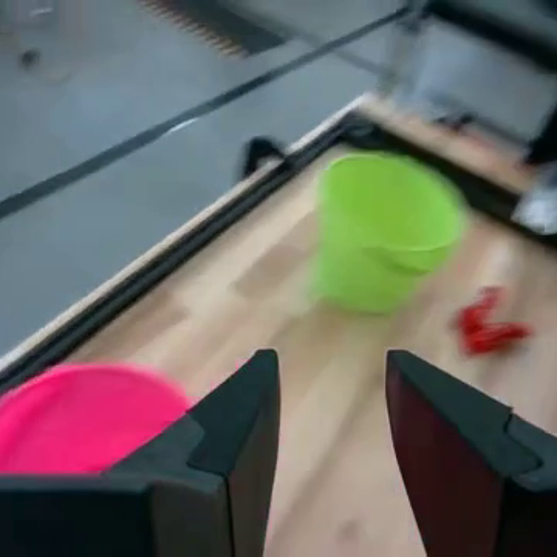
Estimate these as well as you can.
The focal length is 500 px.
Q1. In the gripper's frame of reference, is the pink cup up or down from the jaws' axis, and how much, in cm?
A1. down by 14.1

Q2. Where is the pink cup left-right relative to the gripper fingers, and how far, in cm?
A2. left by 14.9

Q3. Distance of the pink cup from the lens, in cm? Digits only.
A3. 33.0

